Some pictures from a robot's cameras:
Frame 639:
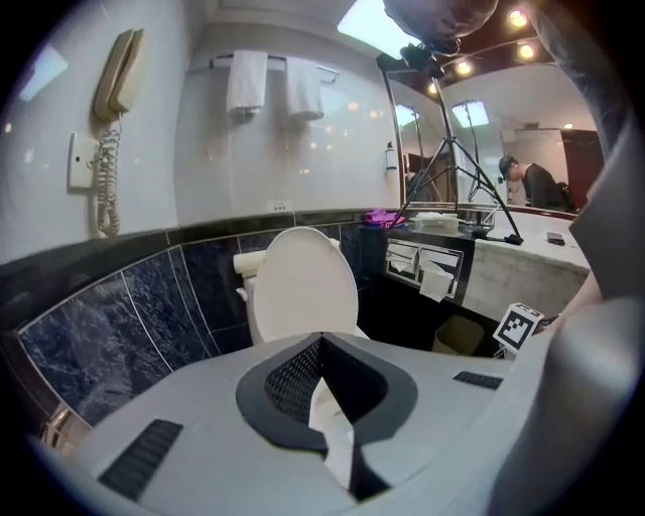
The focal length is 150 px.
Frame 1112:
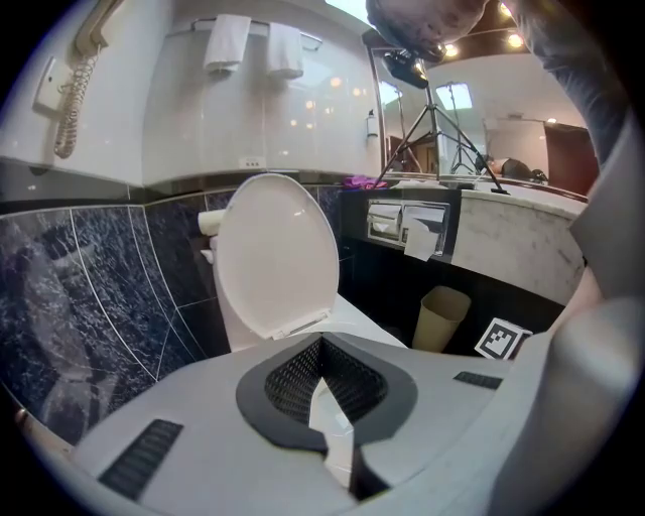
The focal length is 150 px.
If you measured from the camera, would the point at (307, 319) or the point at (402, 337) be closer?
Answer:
The point at (307, 319)
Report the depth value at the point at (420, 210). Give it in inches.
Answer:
17.0 inches
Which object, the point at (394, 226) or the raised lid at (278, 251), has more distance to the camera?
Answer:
The point at (394, 226)
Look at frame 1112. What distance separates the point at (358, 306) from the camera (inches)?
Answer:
42.5 inches
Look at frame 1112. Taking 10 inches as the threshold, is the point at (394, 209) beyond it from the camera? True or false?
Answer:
True
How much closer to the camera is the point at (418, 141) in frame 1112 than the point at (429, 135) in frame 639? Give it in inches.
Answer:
16.5 inches
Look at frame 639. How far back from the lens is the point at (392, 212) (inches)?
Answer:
34.5 inches
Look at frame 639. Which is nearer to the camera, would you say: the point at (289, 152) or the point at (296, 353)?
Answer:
The point at (296, 353)
